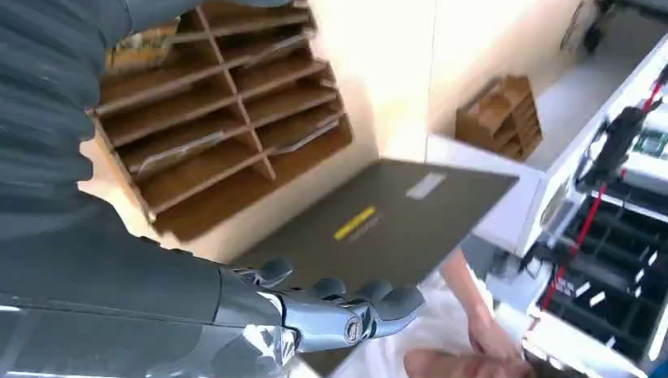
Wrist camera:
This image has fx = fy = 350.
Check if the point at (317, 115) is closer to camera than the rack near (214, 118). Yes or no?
no

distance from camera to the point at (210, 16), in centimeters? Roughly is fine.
31 centimeters

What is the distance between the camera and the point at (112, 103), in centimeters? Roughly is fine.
26 centimeters

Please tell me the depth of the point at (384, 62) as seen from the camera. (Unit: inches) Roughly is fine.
20 inches

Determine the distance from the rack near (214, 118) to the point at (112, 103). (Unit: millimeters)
81 millimeters

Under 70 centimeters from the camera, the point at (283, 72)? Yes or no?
yes

